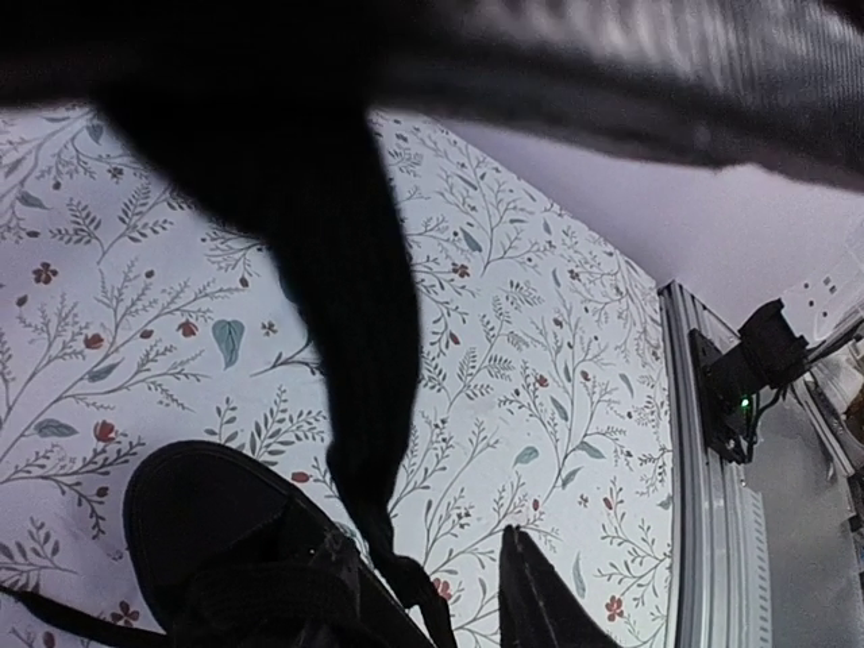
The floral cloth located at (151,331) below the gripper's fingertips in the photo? No.
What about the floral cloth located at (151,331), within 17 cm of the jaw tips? No.
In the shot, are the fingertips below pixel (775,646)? No.
